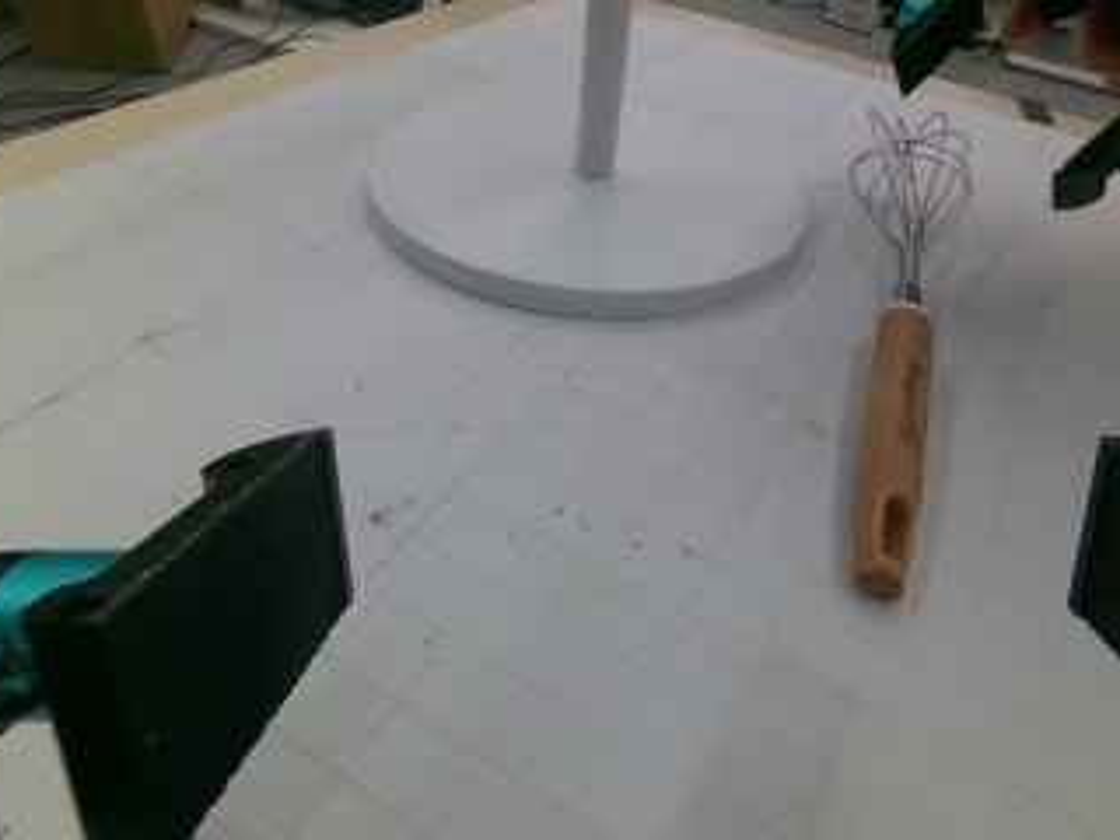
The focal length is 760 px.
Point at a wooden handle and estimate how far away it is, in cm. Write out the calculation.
Pixel: (894, 432)
Opposite edges: (859, 448), (922, 453)
Size in pixels = √((922 - 859)² + (453 - 448)²) = 63 px
Physical size ≈ 1.9 cm
Distance = focal length × physical size / size in pixels = 760 × 1.9 / 63 = 22.9 cm
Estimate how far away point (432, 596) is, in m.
0.197
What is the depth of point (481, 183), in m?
0.345
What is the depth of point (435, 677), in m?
0.180
